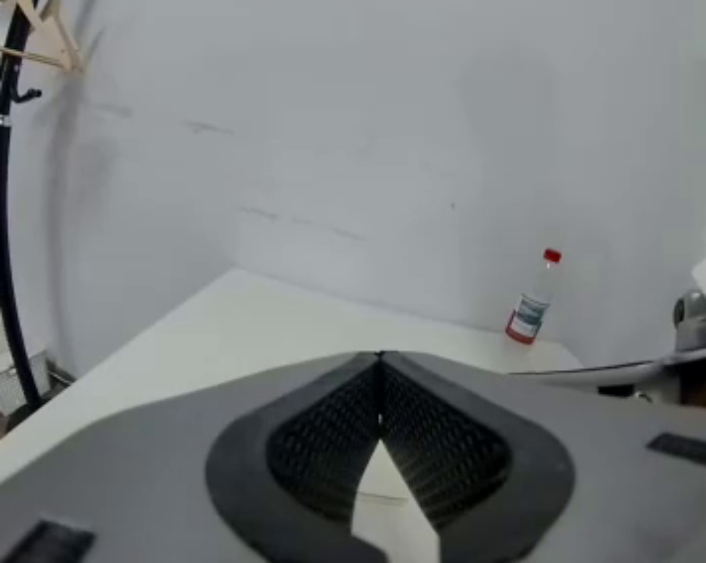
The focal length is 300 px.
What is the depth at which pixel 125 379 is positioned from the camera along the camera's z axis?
1.097 ft

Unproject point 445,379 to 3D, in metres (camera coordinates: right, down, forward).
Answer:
(0.028, 0.031, 0.093)

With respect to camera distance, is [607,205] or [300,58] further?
[607,205]

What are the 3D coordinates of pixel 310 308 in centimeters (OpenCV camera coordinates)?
(-8.6, 5.5, 62.2)

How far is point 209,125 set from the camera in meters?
0.589

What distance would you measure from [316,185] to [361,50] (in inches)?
12.20

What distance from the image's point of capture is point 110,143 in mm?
630

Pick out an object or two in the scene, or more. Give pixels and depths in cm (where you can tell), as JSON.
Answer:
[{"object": "red cap", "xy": [552, 256], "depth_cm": 52.2}, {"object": "black coat rack", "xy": [4, 143]}]

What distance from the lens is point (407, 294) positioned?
678 millimetres

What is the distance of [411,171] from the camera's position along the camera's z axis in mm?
582

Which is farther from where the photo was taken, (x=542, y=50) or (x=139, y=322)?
(x=139, y=322)

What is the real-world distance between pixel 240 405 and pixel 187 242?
2.394 ft

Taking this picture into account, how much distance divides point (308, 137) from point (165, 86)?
0.401 meters

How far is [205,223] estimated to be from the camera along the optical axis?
0.670m

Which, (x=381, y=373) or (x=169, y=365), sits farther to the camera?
(x=169, y=365)

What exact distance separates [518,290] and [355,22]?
28.06 inches

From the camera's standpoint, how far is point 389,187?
59.8 centimetres

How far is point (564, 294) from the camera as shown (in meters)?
0.647
